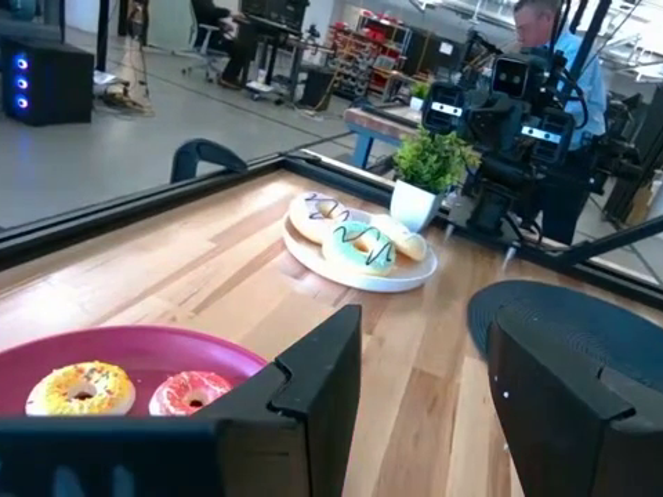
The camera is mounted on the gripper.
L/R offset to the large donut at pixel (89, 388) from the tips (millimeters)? left by 180
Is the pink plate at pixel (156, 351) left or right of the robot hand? left
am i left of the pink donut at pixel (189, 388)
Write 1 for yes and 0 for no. 0
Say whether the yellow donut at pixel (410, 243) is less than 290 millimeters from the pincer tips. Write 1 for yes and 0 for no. 0
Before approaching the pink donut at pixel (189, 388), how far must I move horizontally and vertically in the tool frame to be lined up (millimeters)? left by 134, down by 116
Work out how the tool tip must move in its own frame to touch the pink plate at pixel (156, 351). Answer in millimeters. left by 168, down by 109, forward by 160
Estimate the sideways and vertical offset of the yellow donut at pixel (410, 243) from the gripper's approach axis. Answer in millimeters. right by 12, down by 120
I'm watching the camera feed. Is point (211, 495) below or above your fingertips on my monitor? below
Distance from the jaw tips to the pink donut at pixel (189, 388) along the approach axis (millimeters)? 130
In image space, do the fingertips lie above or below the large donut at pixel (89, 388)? above
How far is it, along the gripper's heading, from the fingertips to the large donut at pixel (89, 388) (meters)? 0.111
